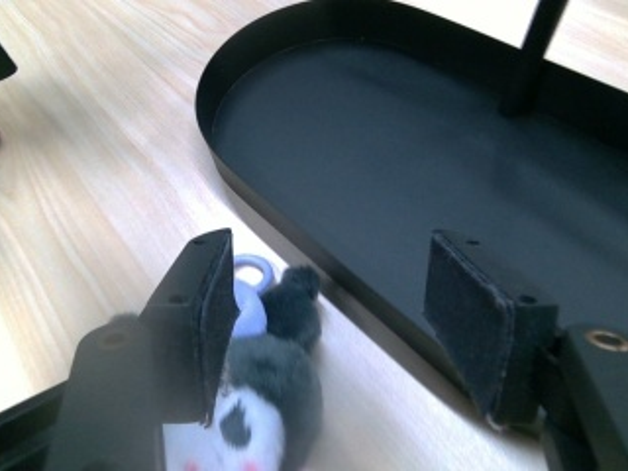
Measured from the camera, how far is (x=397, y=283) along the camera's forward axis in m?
0.20

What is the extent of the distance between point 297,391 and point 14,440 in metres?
0.09

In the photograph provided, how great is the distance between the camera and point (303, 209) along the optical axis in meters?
0.22

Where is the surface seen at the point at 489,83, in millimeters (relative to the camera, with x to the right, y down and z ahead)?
(101, -87, 249)

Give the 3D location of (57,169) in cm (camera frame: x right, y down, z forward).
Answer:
(-15.7, -4.0, 25.3)

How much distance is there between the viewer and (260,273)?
20.8 centimetres

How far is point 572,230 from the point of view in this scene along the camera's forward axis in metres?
0.20

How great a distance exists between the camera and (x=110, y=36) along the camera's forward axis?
32.1 centimetres

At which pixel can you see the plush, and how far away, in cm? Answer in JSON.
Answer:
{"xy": [271, 383], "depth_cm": 13.8}

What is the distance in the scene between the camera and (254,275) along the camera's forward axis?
0.21 meters

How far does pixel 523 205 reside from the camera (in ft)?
0.70

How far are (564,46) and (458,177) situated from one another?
0.13m

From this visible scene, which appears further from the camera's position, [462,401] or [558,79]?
[558,79]

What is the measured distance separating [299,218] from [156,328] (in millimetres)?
151

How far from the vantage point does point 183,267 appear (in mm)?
86

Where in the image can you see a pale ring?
(248, 267)

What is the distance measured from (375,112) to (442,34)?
5.8 cm

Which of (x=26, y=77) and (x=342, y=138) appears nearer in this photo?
(x=342, y=138)

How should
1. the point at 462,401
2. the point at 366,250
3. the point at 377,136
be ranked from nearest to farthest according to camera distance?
the point at 462,401, the point at 366,250, the point at 377,136
